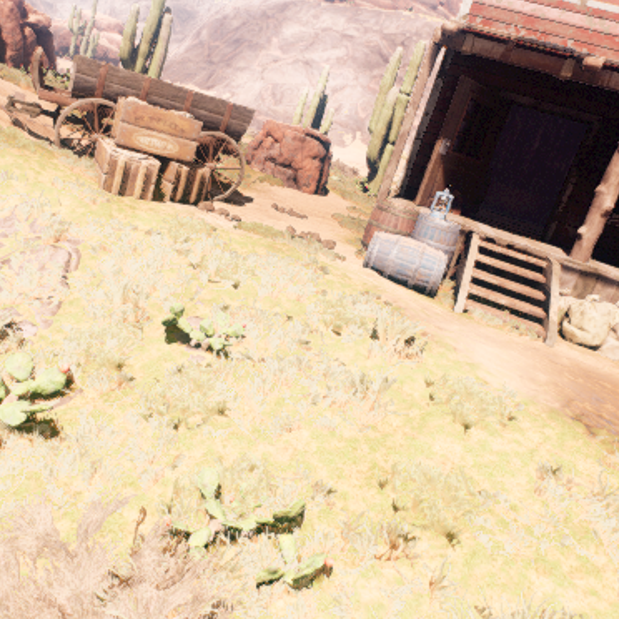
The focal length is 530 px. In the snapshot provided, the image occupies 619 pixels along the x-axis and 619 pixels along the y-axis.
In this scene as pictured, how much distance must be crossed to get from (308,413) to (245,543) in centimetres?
121

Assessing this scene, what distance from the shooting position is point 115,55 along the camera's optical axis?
4364 centimetres

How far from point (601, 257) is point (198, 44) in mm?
50298

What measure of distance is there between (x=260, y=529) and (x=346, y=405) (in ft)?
4.13

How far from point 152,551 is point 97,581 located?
32 centimetres

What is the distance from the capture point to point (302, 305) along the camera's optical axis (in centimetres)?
549

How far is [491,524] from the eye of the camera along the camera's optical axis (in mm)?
3742

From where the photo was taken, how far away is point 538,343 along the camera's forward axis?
22.5ft

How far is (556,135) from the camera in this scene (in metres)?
16.5

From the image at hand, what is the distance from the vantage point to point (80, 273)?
5.10m

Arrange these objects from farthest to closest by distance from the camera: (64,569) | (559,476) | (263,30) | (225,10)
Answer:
1. (225,10)
2. (263,30)
3. (559,476)
4. (64,569)

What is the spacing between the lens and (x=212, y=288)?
5.36 meters

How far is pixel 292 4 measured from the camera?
1818 inches

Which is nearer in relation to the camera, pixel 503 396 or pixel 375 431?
pixel 375 431

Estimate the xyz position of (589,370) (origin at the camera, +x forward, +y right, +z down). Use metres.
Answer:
(6.54, 3.26, 0.67)

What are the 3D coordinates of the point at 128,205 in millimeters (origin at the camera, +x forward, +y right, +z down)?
(6301, -2220, -1288)

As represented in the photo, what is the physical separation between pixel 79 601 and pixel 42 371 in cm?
188

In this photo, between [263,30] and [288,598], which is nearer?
[288,598]

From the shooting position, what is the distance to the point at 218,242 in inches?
234

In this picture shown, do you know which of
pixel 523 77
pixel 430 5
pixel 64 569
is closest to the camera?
pixel 64 569

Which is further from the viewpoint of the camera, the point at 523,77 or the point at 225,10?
the point at 225,10

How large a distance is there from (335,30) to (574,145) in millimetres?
30897

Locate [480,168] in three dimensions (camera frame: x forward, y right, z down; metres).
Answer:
(9.75, 3.11, -2.62)
